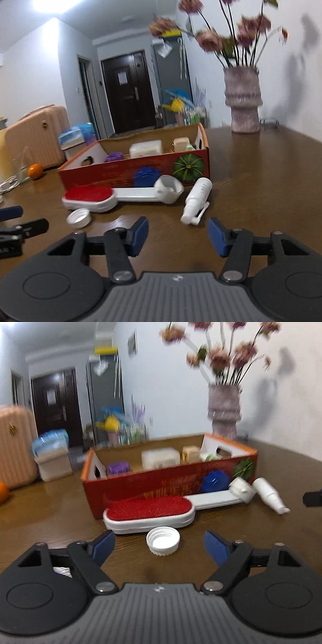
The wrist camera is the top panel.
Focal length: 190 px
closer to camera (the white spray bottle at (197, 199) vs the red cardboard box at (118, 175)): the white spray bottle
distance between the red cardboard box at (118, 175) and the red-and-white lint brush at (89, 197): 68 mm
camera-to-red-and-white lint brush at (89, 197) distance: 309 mm
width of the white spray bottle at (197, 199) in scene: 35 mm
